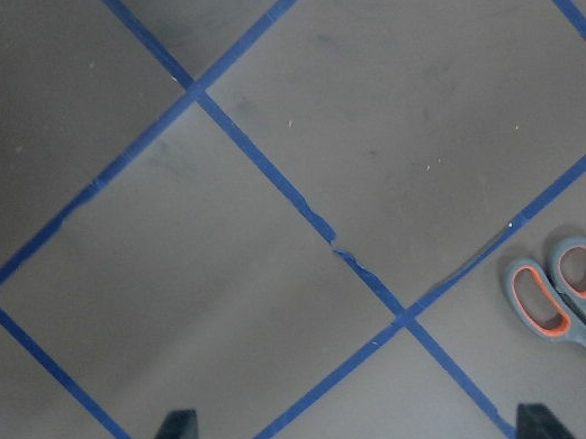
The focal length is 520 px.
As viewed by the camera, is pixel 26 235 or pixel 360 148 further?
pixel 26 235

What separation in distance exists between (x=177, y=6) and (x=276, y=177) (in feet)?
0.474

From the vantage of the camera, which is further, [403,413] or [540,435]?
[403,413]

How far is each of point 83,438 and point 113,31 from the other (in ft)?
1.069

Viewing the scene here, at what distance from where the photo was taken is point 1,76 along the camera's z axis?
404mm

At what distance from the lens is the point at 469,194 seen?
1.281 ft

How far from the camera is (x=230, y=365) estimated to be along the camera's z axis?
0.419m

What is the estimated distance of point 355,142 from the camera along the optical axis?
0.392 metres

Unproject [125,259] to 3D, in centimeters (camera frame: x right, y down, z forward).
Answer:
(-13.1, 3.2, 41.4)

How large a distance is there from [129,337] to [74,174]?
135 millimetres

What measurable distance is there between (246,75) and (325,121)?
67 mm

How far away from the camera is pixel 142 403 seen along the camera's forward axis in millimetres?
428

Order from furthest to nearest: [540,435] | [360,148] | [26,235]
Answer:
[26,235]
[360,148]
[540,435]

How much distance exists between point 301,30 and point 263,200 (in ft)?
0.420

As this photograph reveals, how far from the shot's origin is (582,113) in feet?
1.240

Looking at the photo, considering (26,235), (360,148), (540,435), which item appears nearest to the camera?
(540,435)

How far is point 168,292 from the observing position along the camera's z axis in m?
0.415

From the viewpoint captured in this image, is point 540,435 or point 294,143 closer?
point 540,435

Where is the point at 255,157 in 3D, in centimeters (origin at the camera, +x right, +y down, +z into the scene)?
(-2.8, -4.7, 39.8)

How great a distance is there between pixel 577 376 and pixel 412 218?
184 mm

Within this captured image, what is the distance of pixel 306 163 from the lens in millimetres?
396

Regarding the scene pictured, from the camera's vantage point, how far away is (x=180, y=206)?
0.406 meters

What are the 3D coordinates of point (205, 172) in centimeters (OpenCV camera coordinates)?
(-6.7, -3.6, 40.2)
